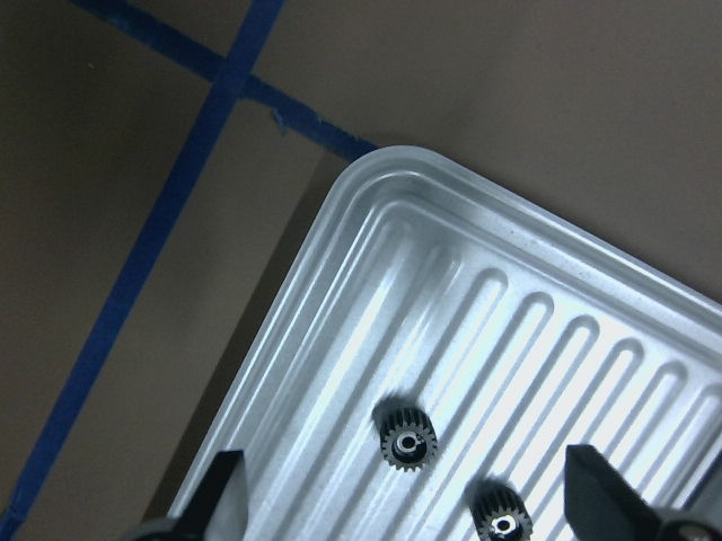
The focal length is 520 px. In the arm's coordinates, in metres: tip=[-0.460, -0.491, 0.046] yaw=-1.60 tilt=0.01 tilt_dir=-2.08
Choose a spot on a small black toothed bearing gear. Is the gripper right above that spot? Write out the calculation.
Small black toothed bearing gear: at (410, 444)
Spot straight below the gripper: (392, 404)
Gap right in the picture ≈ 0.006 m
Gap up in the picture ≈ -0.016 m
Picture right, in the arm's axes = (cos(yaw), sin(yaw)) = (cos(-1.60), sin(-1.60)) = (-0.029, -1.000)
Picture up, in the arm's axes = (-sin(yaw), cos(yaw)) = (1.000, -0.029)
Move = gap right × picture right + gap up × picture up = 0.006 × (-0.029, -1.000) + (-0.016) × (1.000, -0.029) = (-0.016, -0.006) m
Target = tip + move = (-0.460, -0.491) + (-0.016, -0.006) = (-0.476, -0.497) m
Distance to move = √((-0.016)² + (-0.006)²) = 0.017 m
Lined up (within 0.02 m)? 0.017 < 0.02, so yes
